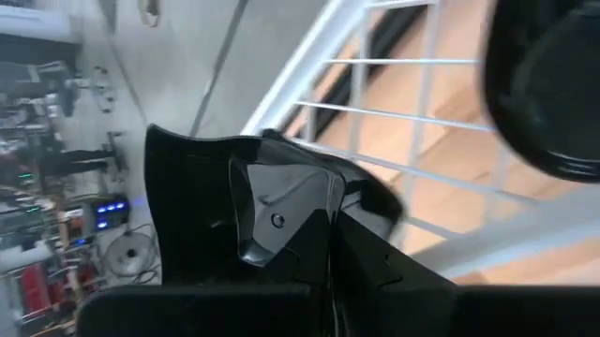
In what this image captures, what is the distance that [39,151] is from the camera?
11.333 feet

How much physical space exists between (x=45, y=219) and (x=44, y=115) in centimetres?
121.7

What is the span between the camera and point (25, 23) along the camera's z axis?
3515mm

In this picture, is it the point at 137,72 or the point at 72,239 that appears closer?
the point at 137,72

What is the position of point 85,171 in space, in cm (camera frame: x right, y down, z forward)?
(-253.7, 0.8, 358.9)

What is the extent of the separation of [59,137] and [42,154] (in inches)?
12.63

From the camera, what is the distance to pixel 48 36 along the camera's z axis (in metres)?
3.621

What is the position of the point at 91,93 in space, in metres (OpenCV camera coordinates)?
(-2.605, -0.966, 3.782)

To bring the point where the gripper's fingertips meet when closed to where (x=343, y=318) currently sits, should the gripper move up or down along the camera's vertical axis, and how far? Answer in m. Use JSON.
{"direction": "down", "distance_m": 0.024}

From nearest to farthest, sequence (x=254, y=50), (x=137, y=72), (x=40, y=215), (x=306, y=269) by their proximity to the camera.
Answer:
(x=306, y=269) → (x=254, y=50) → (x=137, y=72) → (x=40, y=215)

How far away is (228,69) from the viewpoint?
1853 mm

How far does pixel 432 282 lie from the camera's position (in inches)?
2.36

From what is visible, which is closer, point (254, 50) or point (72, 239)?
point (254, 50)

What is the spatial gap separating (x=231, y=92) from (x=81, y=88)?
309.3cm

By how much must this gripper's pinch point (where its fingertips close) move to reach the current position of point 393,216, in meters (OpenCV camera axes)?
(0.025, -0.001, 0.010)

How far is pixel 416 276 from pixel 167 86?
9.070ft

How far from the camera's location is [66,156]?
3494mm

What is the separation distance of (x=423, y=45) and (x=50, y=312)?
4451 millimetres

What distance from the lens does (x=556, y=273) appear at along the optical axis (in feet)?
0.749

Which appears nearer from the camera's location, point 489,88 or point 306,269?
point 306,269

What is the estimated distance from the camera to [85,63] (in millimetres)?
3920

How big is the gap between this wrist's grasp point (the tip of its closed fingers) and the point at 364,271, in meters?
0.040

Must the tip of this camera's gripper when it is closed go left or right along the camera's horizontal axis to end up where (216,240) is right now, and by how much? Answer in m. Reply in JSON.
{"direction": "left", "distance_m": 0.047}

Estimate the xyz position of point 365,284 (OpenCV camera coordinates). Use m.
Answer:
(0.014, 0.025, 0.069)

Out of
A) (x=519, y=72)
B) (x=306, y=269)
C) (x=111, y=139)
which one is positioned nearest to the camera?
(x=306, y=269)

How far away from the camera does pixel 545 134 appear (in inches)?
3.38

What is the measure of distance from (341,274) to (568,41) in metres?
0.086
